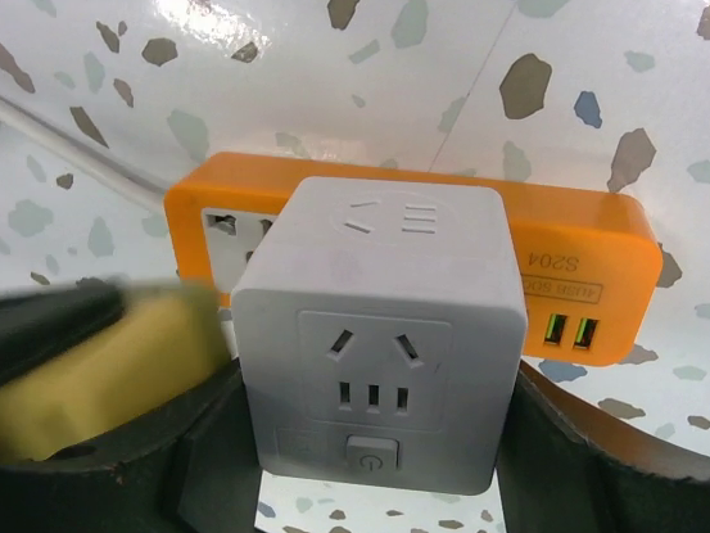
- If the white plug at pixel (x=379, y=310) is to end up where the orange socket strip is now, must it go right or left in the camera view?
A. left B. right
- B. right
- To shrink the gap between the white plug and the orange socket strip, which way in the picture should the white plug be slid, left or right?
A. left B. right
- B. right
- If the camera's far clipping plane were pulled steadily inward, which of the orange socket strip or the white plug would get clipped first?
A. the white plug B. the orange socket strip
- B. the orange socket strip
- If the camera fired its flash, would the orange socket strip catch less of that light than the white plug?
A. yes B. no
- A. yes
